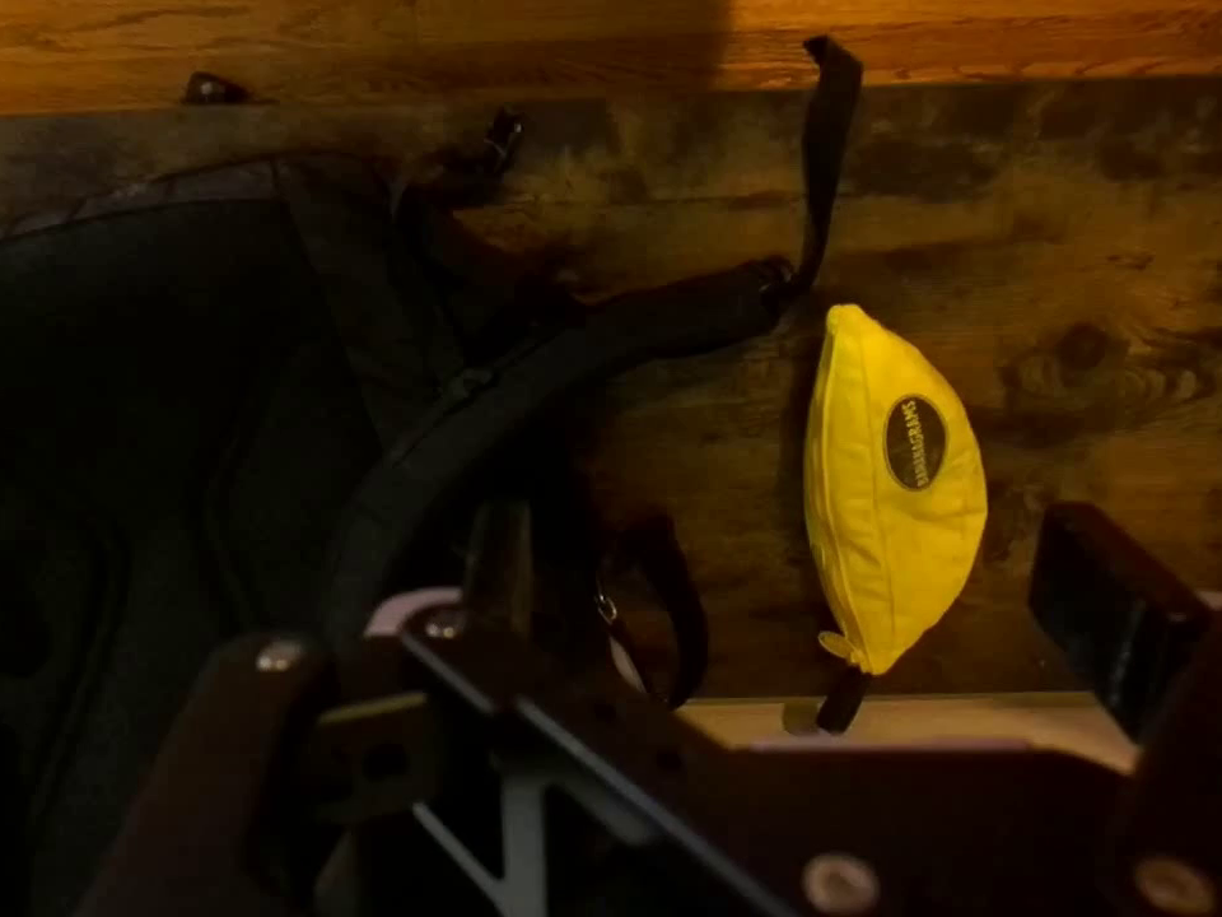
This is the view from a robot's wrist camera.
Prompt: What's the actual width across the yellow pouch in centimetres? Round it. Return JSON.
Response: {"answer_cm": 9}

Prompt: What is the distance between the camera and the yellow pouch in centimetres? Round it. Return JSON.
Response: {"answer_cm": 47}

